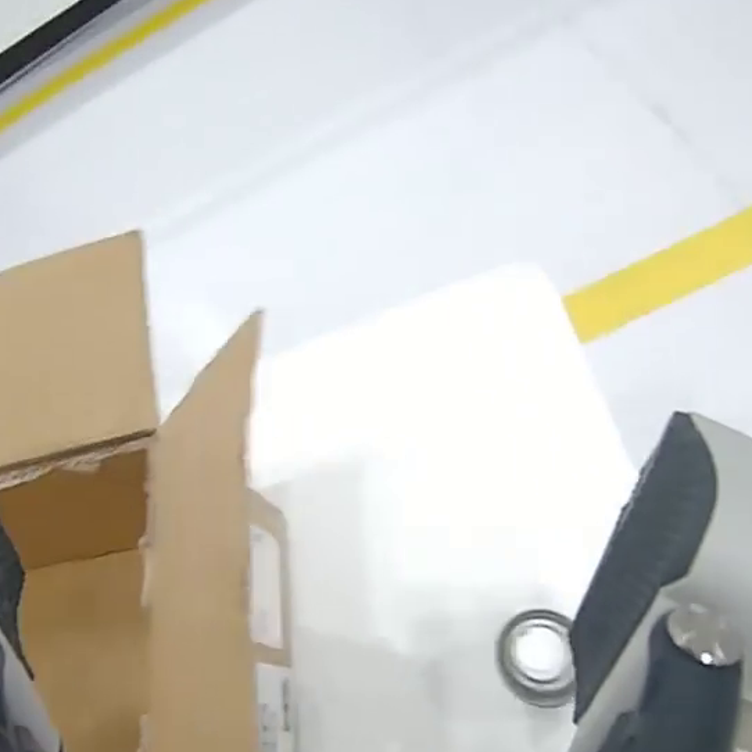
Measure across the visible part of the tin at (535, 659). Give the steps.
Actual size: about 5.1 cm
Edge pixels: (535, 609), (535, 705)
Apparent size = 705 - 609 = 96 px
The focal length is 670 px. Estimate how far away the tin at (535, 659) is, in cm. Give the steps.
Distance from the camera = focal length * actual size / apparent size = 670 * 5.1 / 96 = 35.6 cm
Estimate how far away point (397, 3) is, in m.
1.64
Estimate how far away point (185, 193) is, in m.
1.60
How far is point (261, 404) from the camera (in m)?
0.54
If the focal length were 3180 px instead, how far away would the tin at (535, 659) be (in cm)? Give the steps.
Distance from the camera = focal length * actual size / apparent size = 3180 * 5.1 / 96 = 168.9 cm
